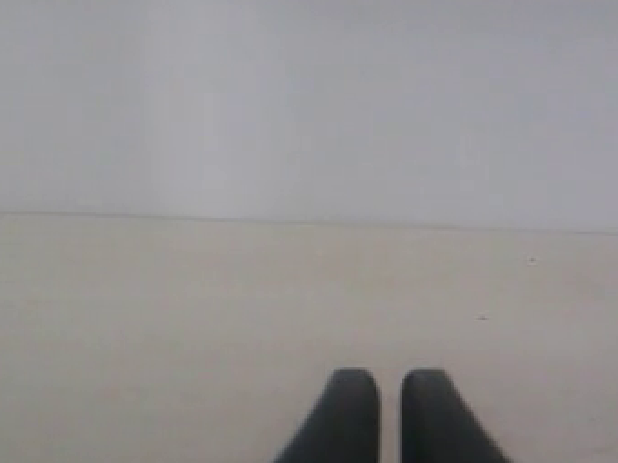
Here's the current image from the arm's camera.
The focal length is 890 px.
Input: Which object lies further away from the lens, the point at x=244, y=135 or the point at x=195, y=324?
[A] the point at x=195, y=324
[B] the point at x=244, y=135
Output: [B]
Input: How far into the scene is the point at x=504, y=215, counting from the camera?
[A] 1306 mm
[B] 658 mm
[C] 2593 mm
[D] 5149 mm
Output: [B]
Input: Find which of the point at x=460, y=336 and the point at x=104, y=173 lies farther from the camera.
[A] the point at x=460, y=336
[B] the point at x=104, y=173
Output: [B]
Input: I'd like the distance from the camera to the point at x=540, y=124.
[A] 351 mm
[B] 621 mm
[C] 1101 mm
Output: [B]
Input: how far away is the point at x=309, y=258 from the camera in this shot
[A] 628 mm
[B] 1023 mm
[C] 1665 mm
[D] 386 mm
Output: [A]
